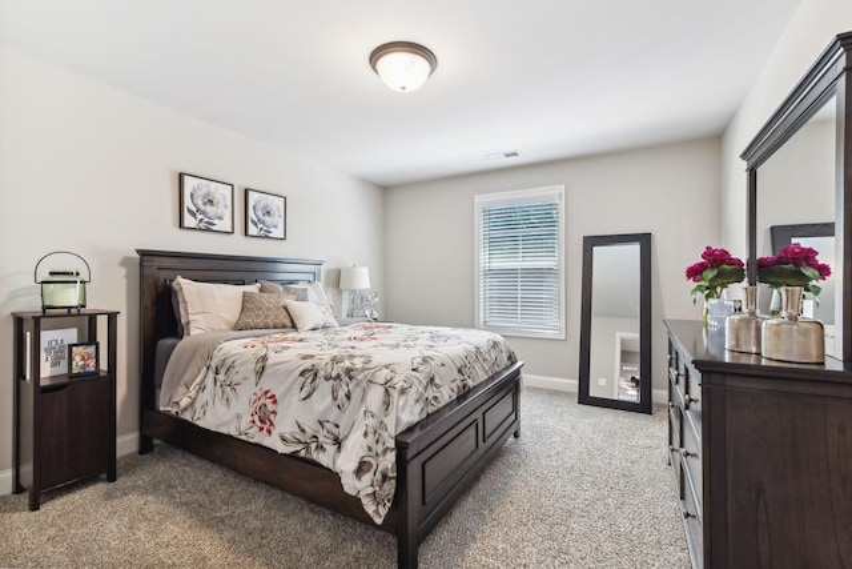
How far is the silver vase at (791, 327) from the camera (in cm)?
113.7
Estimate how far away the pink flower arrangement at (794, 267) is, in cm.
143.3
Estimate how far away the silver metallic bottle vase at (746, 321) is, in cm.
133.5
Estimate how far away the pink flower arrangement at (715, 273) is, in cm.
189.9
